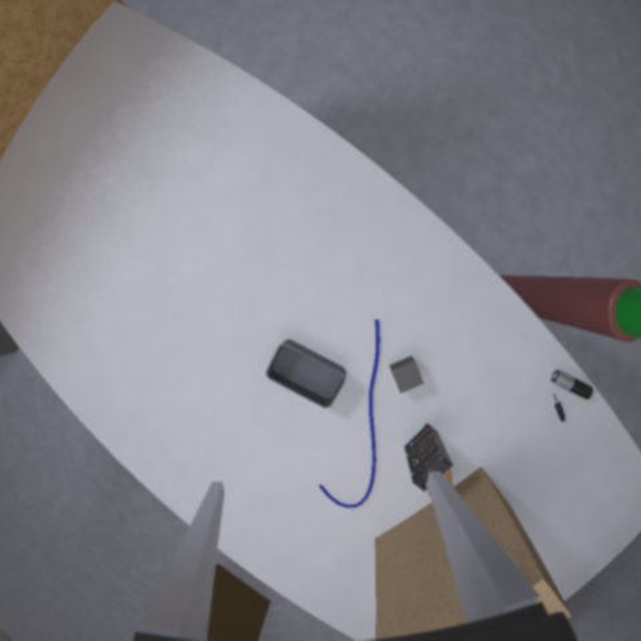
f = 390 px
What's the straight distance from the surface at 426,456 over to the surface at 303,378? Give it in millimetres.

187 millimeters

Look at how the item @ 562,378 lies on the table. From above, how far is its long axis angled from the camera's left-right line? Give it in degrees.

23°

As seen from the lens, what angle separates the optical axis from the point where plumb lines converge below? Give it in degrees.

8°

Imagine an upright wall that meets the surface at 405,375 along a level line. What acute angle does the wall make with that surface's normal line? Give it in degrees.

0°

